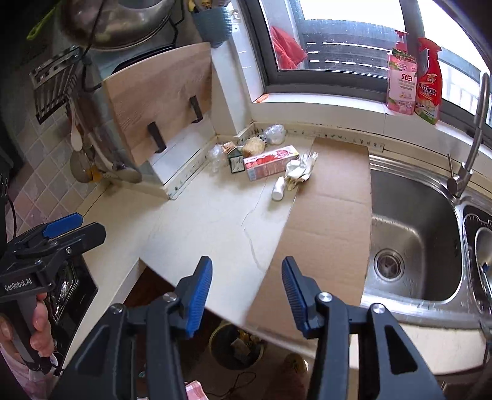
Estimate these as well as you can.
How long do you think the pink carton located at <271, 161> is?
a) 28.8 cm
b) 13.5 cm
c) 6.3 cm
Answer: b
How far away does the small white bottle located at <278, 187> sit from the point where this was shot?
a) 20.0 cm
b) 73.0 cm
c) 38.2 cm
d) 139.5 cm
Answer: c
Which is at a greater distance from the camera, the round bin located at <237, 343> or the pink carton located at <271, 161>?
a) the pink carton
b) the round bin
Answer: b
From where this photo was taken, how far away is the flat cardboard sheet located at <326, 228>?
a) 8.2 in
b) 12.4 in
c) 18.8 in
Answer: b
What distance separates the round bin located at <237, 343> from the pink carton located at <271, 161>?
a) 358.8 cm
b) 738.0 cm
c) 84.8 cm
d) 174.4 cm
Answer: c
